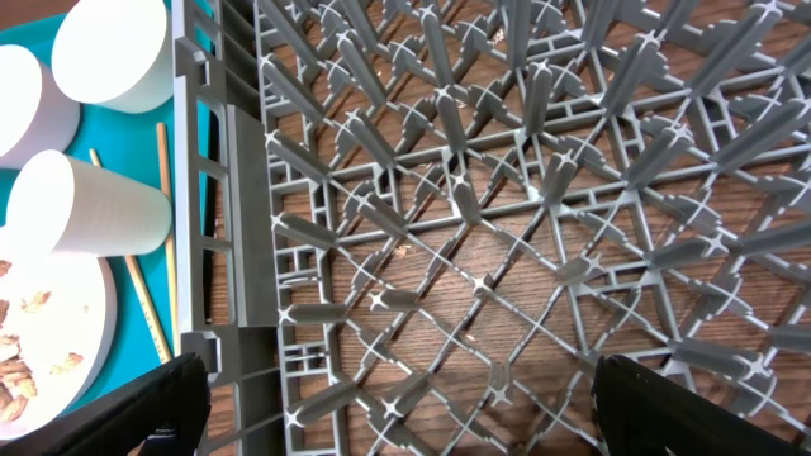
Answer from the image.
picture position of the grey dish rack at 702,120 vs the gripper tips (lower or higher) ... higher
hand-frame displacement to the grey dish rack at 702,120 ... 19 centimetres right, 2 centimetres up and 20 centimetres forward
